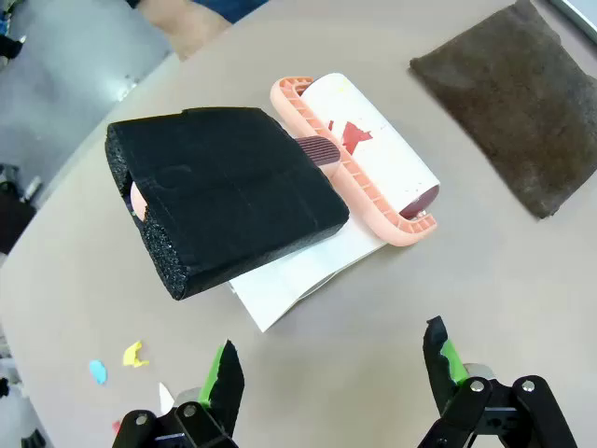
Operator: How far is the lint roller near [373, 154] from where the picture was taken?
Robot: The camera sees the lint roller near [373, 154] at a depth of 19.4cm.
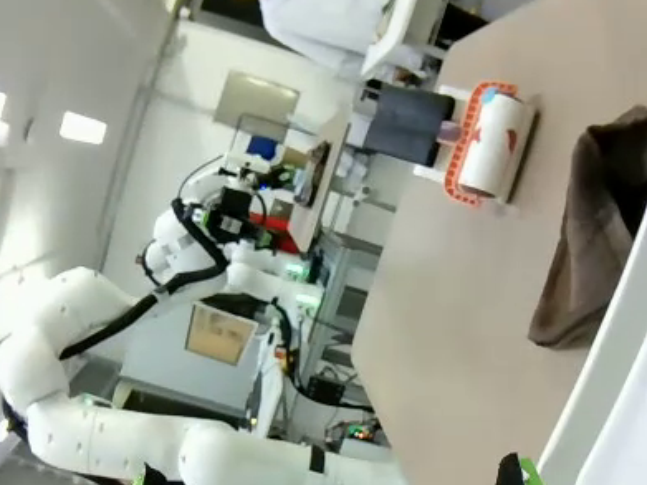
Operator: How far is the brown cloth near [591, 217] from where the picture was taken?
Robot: The camera sees the brown cloth near [591, 217] at a depth of 38.5cm.
